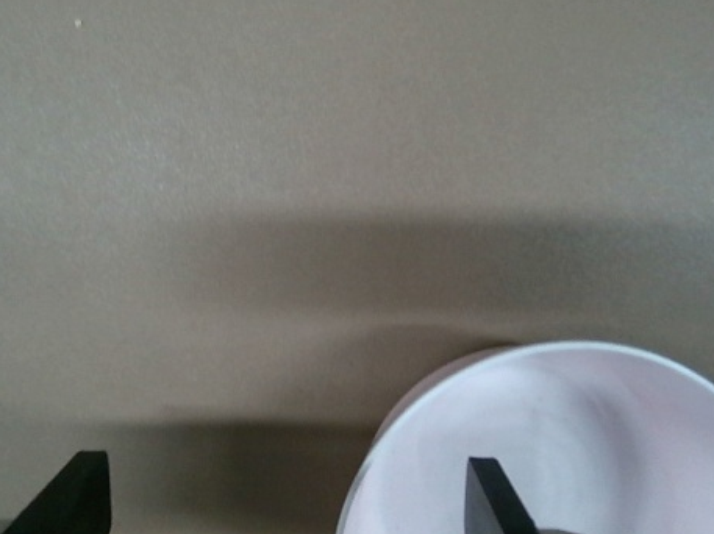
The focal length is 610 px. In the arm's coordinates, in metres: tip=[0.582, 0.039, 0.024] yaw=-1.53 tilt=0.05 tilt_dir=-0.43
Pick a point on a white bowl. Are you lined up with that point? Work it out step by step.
White bowl: pixel (625, 452)
Going straight down, the gripper lands at: (292, 454)
Error right in the image ≈ 0.106 m
Error up in the image ≈ -0.001 m
Image right, in the arm's axes = (cos(yaw), sin(yaw)) = (cos(-1.53), sin(-1.53)) = (0.041, -0.999)
Image up, in the arm's axes = (-sin(yaw), cos(yaw)) = (0.999, 0.041)
Move = error right * image right + error up * image up = 0.106 * (0.041, -0.999) + (-0.001) * (0.999, 0.041) = (0.003, -0.106) m
New position = tip + move = (0.582, 0.039) + (0.003, -0.106) = (0.585, -0.067) m
Length of the move = sqrt(0.003^2 + (-0.106)^2) = 0.106 m
Lined up (within 0.02 m)? 0.106 >= 0.02, so no
